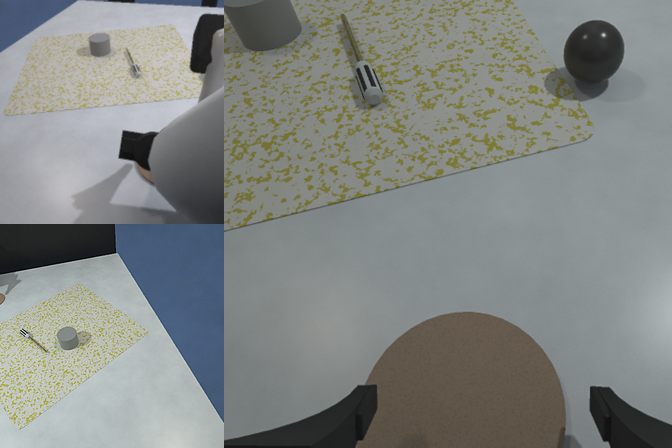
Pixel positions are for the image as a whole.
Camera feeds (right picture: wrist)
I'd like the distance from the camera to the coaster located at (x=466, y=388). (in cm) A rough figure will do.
Close to 18 cm.
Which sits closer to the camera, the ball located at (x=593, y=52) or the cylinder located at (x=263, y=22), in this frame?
It's the ball.
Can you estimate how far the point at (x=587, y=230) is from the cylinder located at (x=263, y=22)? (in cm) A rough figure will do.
I get 30 cm.
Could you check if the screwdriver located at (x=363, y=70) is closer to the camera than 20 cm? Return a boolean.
false
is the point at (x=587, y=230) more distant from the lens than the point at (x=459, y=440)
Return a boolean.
true
